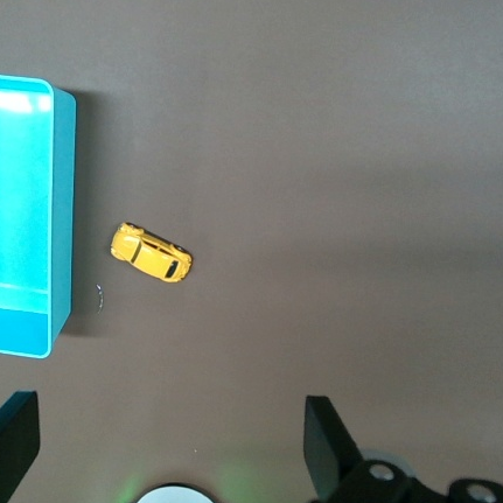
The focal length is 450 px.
In reality, the car at [162, 259] is 50 mm wide.
Taking its longest dimension, the car at [162, 259] measures about 106 mm.
